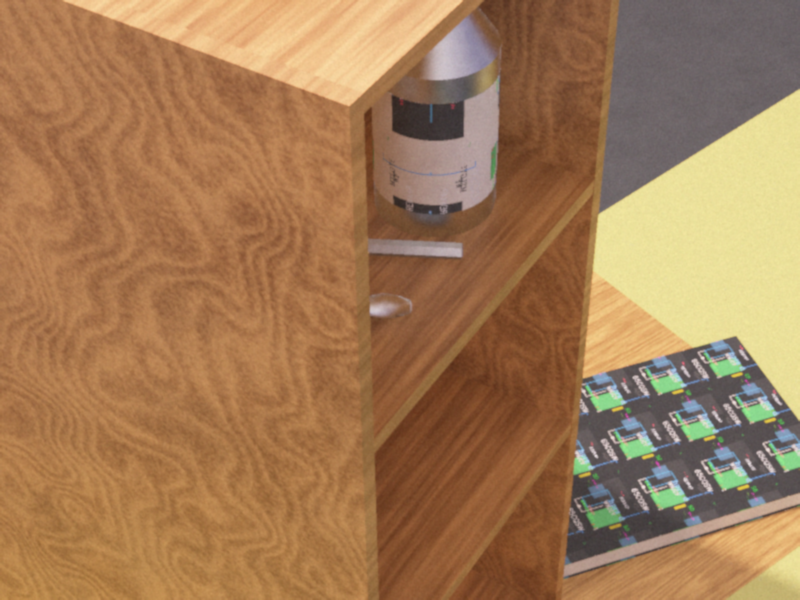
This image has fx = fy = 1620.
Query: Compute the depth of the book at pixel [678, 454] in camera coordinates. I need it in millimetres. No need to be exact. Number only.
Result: 1195
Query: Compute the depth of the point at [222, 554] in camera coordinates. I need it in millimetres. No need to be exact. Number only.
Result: 834
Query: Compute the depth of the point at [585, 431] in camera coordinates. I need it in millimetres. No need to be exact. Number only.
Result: 1212
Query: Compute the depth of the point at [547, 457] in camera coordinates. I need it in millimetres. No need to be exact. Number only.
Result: 958
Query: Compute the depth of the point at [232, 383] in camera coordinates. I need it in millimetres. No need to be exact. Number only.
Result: 732
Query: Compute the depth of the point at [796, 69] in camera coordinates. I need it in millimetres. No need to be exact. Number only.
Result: 2736
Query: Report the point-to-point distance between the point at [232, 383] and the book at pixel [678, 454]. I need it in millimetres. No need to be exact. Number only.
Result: 547
